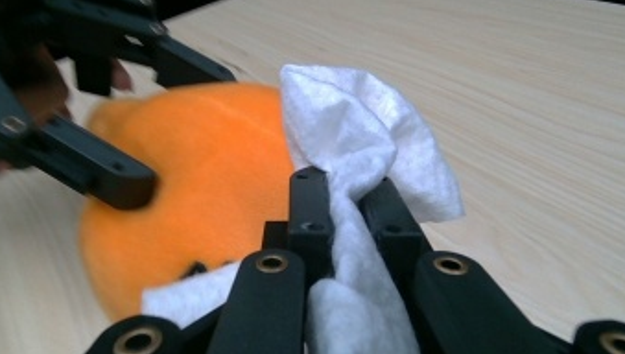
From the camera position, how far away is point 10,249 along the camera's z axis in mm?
242

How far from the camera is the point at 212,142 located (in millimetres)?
121

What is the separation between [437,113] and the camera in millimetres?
305

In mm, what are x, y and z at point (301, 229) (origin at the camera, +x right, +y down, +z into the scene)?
(-2, 10, 77)

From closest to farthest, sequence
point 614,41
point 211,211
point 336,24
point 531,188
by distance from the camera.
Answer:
point 211,211 < point 531,188 < point 614,41 < point 336,24

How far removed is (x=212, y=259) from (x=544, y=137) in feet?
0.829

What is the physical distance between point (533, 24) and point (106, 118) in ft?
1.332

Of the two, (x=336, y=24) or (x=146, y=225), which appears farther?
(x=336, y=24)

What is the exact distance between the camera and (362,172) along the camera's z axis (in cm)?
9.7

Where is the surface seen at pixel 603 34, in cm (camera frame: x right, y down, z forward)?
(26.7, -13.1, 37.4)

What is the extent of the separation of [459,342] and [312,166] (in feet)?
0.199

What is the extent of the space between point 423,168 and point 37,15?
162 mm

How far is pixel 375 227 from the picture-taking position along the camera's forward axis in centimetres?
8.3

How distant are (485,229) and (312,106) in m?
0.156

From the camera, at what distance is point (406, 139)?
0.121 metres

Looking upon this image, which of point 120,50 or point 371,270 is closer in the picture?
point 371,270

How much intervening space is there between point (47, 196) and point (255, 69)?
0.210m

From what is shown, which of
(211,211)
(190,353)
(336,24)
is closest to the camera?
(190,353)

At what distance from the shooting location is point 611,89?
30.8 cm

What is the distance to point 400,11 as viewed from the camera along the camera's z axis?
1.497 feet

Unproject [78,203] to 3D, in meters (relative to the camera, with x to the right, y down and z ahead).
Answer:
(-0.161, 0.018, 0.267)

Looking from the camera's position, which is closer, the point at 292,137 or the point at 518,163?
the point at 292,137

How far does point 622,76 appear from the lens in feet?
1.048
